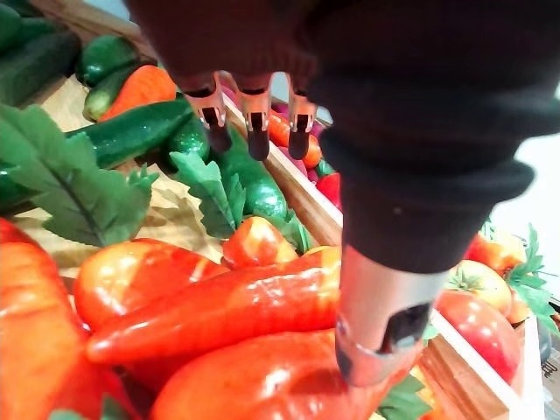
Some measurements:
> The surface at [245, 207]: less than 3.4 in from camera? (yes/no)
no
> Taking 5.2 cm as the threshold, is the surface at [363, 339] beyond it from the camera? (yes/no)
yes
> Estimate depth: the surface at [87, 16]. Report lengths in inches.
12.6 in
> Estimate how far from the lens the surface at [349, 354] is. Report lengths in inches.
3.1 in
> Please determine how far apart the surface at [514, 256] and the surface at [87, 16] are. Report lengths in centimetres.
57.1 cm
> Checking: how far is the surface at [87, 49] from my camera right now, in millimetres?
286 mm
